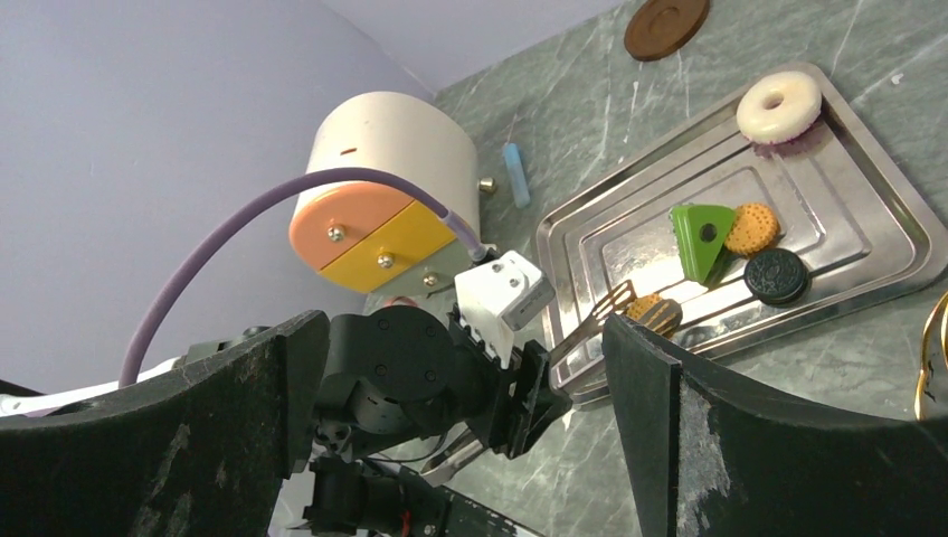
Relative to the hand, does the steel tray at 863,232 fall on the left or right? right
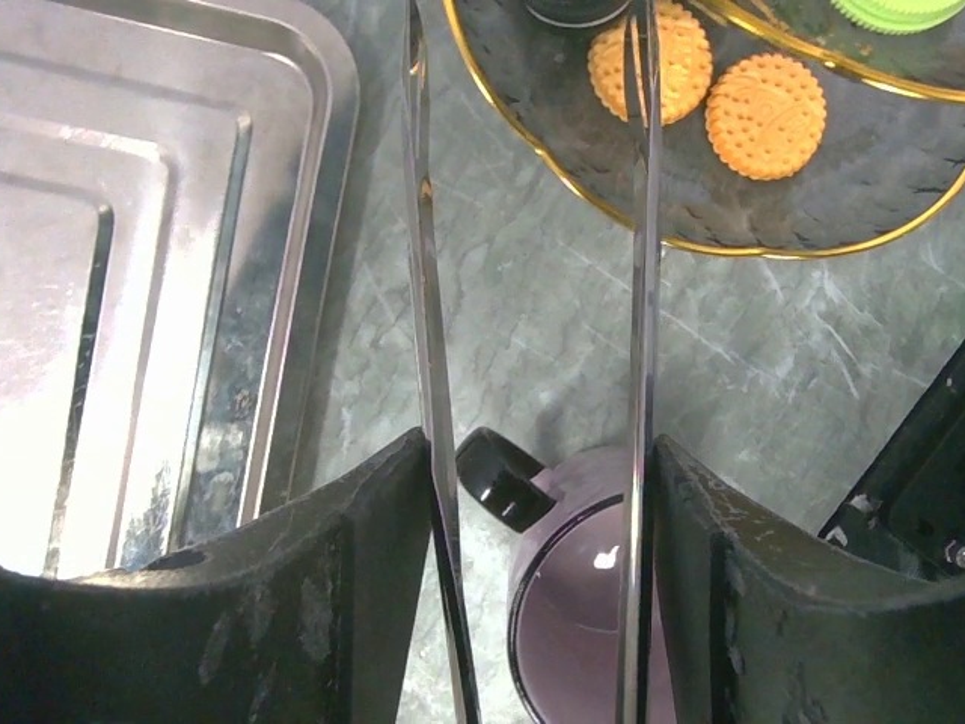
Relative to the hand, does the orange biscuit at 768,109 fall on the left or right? right
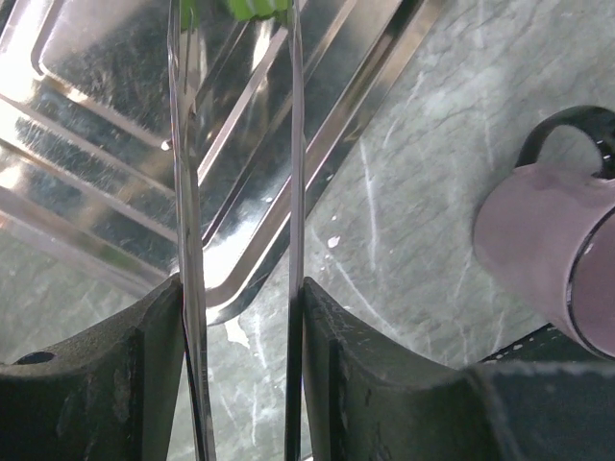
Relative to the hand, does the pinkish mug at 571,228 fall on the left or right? right
